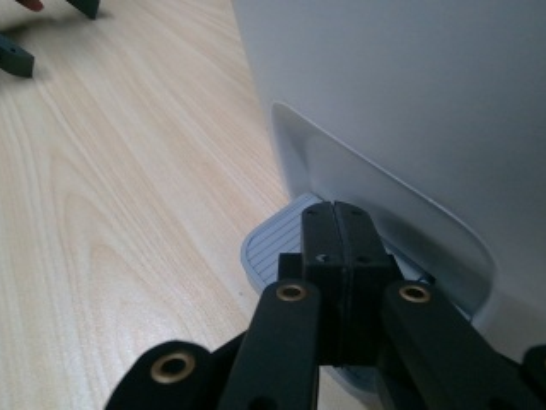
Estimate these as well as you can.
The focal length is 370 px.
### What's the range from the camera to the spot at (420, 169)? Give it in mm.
67 millimetres

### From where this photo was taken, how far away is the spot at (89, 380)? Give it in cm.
14 centimetres

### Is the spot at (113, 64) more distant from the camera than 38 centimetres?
nope

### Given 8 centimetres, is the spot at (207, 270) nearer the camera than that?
nope

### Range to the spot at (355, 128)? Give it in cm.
8 centimetres

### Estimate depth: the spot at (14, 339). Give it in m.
0.15 metres

